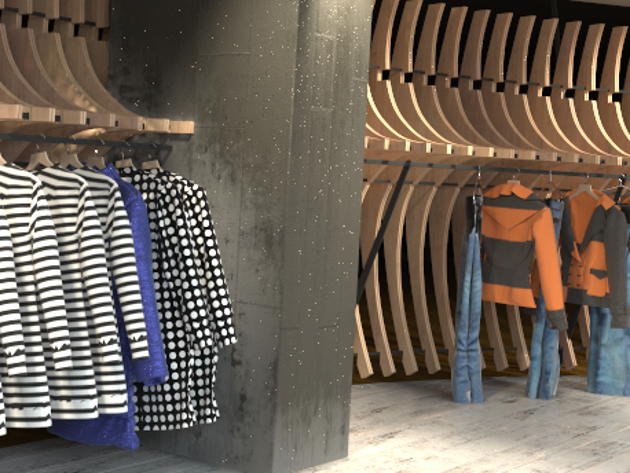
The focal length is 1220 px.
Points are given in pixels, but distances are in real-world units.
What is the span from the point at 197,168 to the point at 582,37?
8.40 meters

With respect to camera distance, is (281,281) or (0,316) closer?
(0,316)

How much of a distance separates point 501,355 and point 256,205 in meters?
3.53

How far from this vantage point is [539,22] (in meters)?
12.0

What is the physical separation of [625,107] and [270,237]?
15.2 feet

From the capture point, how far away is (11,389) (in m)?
4.68

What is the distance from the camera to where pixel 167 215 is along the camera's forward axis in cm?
527

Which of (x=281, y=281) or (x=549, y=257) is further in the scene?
(x=549, y=257)

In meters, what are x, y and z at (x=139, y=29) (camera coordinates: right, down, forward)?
(-0.85, -1.00, 5.82)

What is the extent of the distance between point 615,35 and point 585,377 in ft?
8.07

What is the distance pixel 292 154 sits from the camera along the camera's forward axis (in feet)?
17.6

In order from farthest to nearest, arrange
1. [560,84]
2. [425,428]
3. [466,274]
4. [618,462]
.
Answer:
1. [560,84]
2. [466,274]
3. [425,428]
4. [618,462]

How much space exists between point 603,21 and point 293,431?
7.38 m

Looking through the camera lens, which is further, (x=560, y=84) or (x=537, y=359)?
(x=560, y=84)

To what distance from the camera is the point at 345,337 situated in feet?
19.3

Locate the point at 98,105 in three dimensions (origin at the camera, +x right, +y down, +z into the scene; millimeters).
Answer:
(-1027, -623, 5711)

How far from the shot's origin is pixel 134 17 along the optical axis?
5843 mm

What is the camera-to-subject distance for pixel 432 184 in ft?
26.8

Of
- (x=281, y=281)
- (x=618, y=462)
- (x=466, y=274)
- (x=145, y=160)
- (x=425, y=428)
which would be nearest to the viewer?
(x=281, y=281)

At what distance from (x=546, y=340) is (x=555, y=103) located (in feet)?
6.28

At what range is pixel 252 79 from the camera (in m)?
5.46

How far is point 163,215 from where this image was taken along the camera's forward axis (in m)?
5.24

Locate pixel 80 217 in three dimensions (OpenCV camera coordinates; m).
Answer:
(-0.94, -0.07, 4.83)
